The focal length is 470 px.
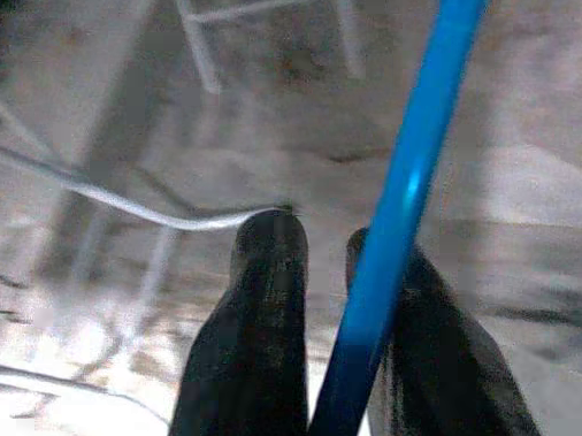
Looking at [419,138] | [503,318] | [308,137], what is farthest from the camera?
[308,137]

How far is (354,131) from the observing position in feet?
3.041

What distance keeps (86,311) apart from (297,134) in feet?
2.006

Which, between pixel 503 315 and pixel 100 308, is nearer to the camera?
pixel 503 315

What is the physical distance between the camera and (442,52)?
61 millimetres

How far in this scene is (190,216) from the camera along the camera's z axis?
1027 millimetres

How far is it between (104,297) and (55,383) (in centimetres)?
34.3

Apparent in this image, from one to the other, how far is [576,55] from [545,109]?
0.119m

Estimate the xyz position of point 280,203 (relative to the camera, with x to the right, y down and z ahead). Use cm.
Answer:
(-2.2, -3.0, 93.1)

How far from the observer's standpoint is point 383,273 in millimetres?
62

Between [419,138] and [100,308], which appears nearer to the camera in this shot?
[419,138]

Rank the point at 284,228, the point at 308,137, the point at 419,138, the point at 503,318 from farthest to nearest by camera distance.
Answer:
the point at 308,137
the point at 503,318
the point at 284,228
the point at 419,138

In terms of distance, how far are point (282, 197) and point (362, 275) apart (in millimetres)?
876

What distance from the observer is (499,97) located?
2.811ft

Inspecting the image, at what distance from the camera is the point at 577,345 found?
642 millimetres

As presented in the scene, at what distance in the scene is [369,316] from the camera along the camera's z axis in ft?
0.203

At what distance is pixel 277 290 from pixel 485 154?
2.776 feet

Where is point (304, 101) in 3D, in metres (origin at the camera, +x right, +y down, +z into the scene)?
(0.029, -0.254, 1.019)

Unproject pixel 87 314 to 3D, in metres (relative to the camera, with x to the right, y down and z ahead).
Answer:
(-0.451, 0.215, 1.042)

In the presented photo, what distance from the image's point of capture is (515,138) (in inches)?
32.39

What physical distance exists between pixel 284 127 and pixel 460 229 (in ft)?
1.413

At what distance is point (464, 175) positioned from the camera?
830mm
